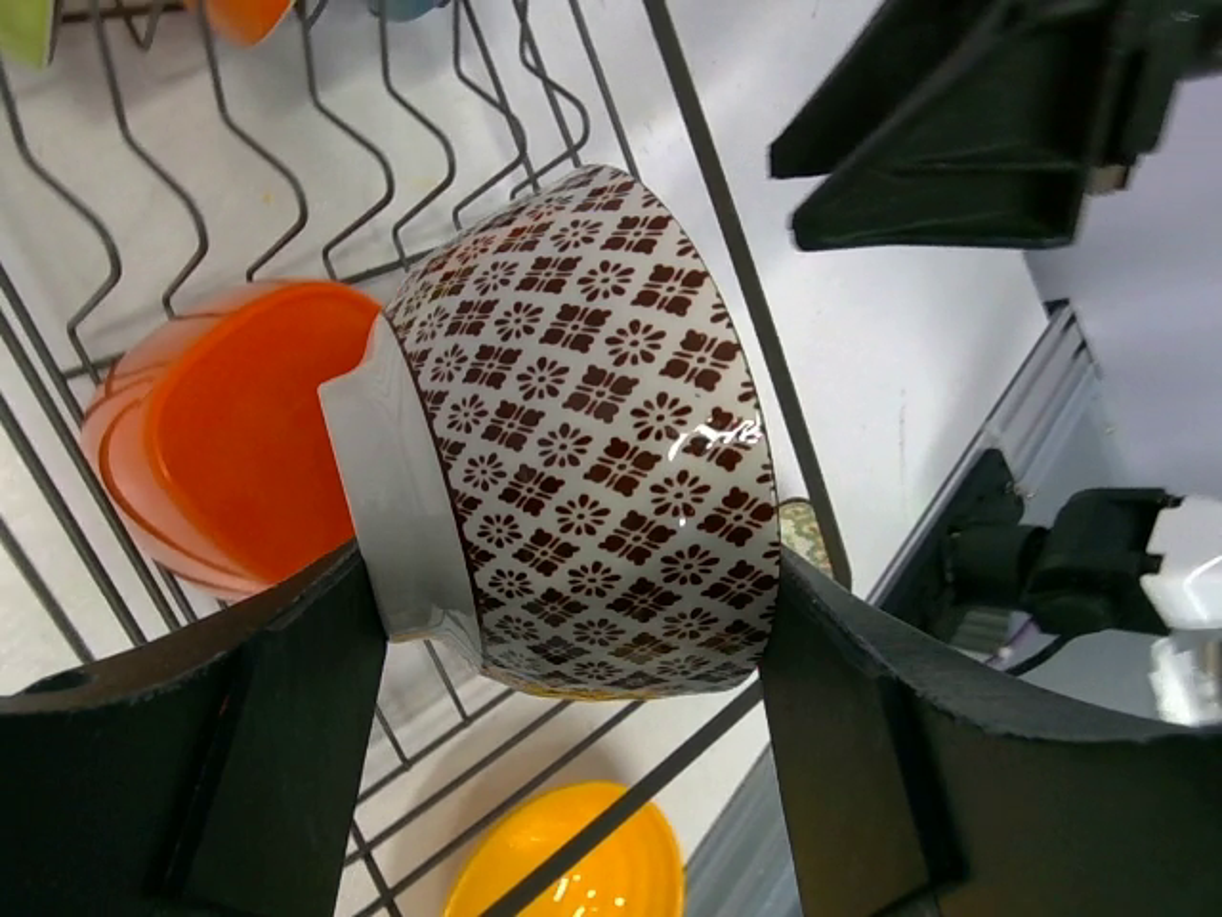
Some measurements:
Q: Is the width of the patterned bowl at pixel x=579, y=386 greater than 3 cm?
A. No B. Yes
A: B.
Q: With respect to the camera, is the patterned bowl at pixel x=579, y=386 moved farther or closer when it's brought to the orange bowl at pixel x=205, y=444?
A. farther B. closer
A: A.
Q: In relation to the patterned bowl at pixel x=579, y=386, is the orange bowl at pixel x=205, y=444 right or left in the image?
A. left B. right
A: A.
